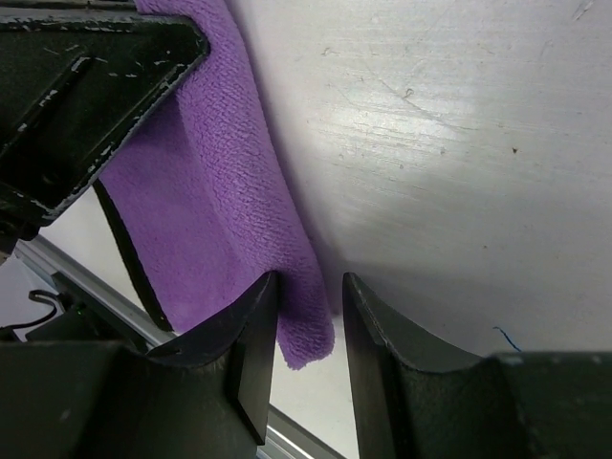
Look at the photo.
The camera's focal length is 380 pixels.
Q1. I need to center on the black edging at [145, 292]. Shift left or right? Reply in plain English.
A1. To bring the tool in line with the black edging at [145, 292], nudge it left.

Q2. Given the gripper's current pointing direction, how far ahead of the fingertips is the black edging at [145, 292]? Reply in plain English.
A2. The approach-axis offset between the TCP and the black edging at [145, 292] is 0.031 metres.

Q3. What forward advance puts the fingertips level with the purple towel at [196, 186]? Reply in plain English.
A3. The along-axis distance from the fingertips to the purple towel at [196, 186] works out to 0.042 metres.

